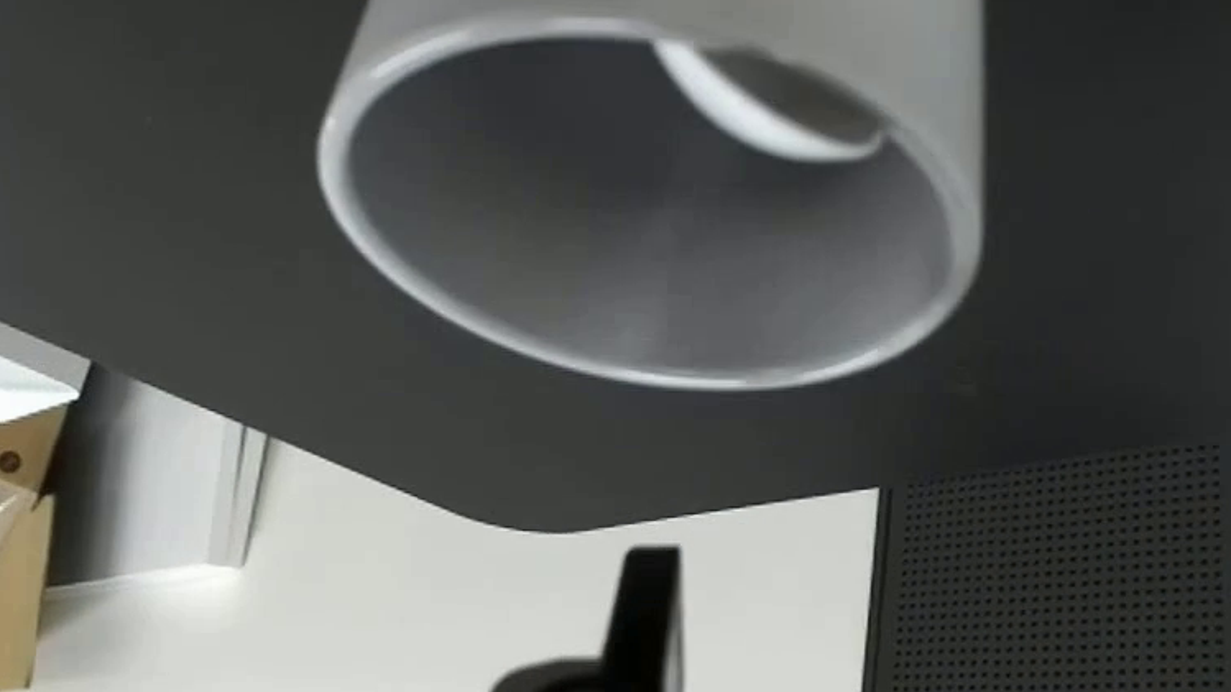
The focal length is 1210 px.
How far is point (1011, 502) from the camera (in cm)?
100.3
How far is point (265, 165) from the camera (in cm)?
38.4
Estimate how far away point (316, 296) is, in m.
0.464
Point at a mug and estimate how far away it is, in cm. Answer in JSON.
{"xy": [648, 152], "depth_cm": 20.2}
